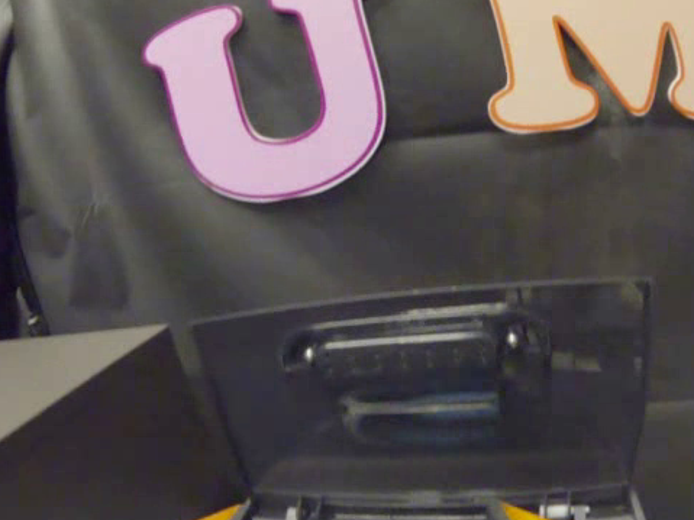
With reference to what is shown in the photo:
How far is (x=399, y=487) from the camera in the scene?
1.219ft

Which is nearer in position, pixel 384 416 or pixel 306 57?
pixel 384 416

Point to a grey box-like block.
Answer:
[5, 441]

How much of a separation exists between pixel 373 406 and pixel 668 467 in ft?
1.562

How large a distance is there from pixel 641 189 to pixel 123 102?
630mm

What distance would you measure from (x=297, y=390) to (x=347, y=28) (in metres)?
0.415

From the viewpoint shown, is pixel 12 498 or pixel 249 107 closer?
pixel 12 498

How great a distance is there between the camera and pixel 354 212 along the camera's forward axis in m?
0.504

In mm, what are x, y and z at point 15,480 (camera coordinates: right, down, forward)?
(-201, 136, 199)

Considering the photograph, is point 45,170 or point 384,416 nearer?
point 384,416

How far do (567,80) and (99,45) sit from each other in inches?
23.63

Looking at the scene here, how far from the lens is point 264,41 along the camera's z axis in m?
0.486

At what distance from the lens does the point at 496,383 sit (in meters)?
0.320

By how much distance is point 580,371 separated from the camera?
303 millimetres

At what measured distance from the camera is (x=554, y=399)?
0.313 meters

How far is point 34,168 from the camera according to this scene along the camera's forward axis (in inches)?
23.72

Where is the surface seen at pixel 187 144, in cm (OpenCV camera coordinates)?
(-19.1, -16.5, 53.9)

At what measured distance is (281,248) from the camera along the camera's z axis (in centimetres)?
53.6
